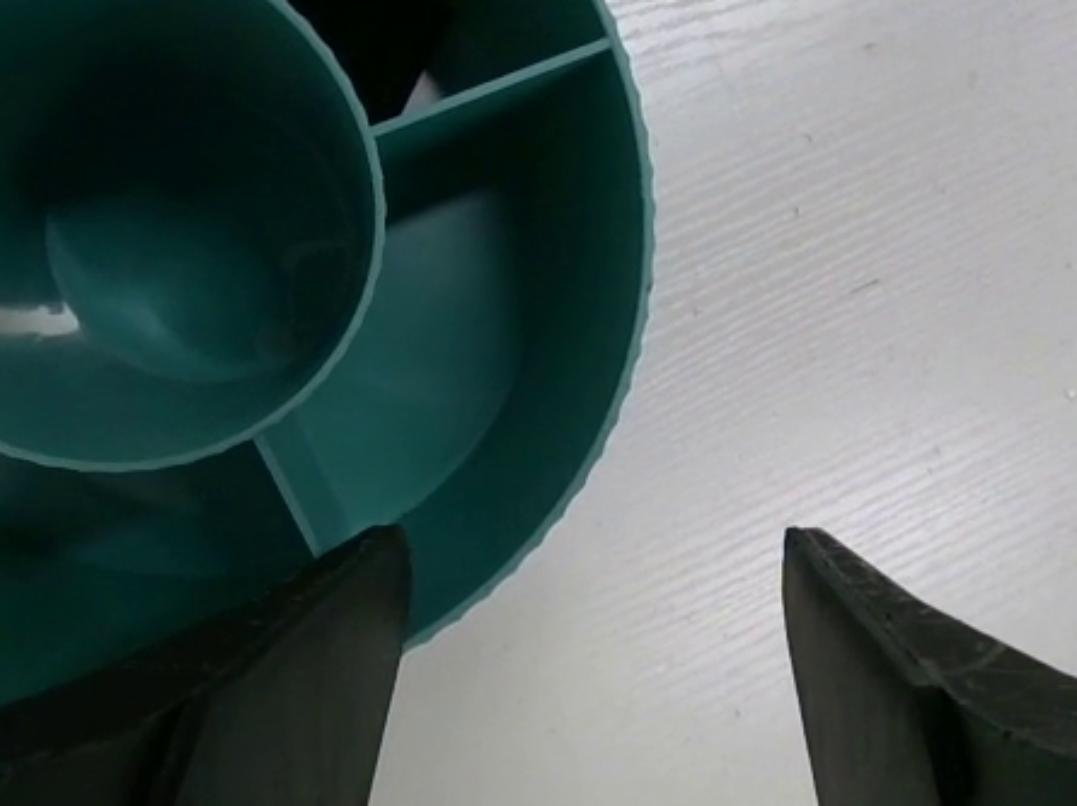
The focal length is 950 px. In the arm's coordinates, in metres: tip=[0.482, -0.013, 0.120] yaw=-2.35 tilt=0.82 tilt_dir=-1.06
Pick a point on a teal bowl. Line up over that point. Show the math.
Teal bowl: at (197, 315)
Spot straight below the gripper: (576, 536)
Error right in the picture ≈ -0.065 m
Error up in the picture ≈ 0.039 m
Picture right, in the arm's axes = (cos(yaw), sin(yaw)) = (cos(-2.35), sin(-2.35)) = (-0.703, -0.711)
Picture up, in the arm's axes = (-sin(yaw), cos(yaw)) = (0.711, -0.703)
Move = error right × picture right + error up × picture up = -0.065 × (-0.703, -0.711) + 0.039 × (0.711, -0.703) = (0.073, 0.019) m
New position = tip + move = (0.482, -0.013) + (0.073, 0.019) = (0.555, 0.006) m
Length of the move = √(0.073² + 0.019²) = 0.075 m
Already lined up (within 0.02 m)? 0.075 ≥ 0.02, so no
